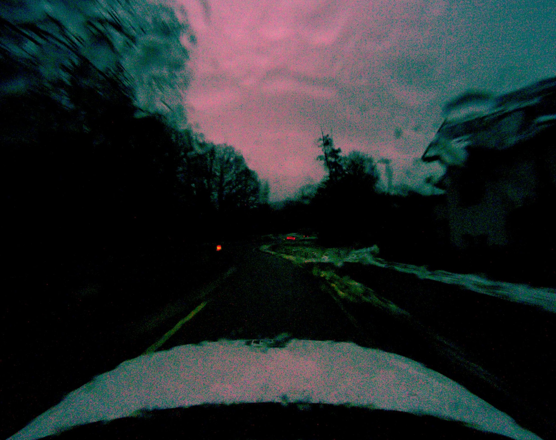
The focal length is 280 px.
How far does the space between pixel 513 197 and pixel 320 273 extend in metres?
9.64

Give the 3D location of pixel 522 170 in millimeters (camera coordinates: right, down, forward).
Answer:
(11218, -2188, 13391)

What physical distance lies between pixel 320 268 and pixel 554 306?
8.65 m

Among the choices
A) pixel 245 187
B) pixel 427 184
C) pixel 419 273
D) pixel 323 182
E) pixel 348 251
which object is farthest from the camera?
pixel 245 187

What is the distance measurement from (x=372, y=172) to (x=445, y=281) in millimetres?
31055

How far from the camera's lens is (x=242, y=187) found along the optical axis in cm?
7354

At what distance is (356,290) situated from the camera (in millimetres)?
7274

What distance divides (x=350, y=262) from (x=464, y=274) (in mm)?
6324

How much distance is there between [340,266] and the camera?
14209 mm

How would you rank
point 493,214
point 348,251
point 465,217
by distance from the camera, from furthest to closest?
point 348,251
point 465,217
point 493,214

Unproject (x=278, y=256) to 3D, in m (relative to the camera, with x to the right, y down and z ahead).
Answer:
(0.09, 3.07, 23.45)

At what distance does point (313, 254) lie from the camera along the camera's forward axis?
23.4 metres

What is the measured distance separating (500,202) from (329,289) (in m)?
11.3

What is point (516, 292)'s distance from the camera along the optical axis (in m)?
6.60

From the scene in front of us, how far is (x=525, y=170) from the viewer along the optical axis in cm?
1338

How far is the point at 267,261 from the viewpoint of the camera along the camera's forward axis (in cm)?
1750

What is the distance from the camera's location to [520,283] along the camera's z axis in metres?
7.73

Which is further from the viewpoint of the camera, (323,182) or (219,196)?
(219,196)

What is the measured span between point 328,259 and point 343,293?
11691 millimetres

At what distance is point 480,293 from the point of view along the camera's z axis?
6.77 meters

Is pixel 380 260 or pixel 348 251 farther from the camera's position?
pixel 348 251

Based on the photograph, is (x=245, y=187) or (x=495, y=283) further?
(x=245, y=187)

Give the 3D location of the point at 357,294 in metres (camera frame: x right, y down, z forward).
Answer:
(2.03, 1.88, 7.04)
